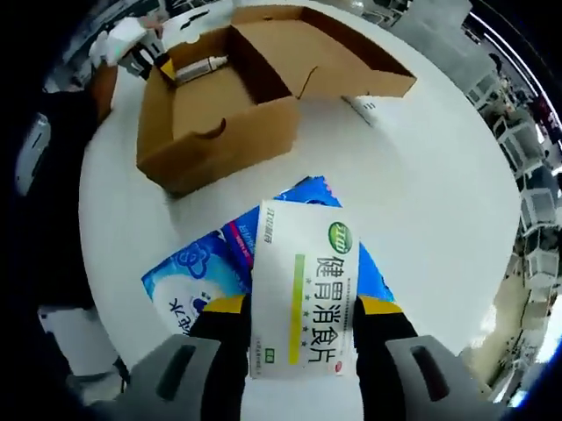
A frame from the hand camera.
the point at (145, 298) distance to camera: 172 millimetres
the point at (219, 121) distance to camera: 235 millimetres
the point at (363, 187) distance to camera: 225 millimetres
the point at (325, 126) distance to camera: 244 millimetres
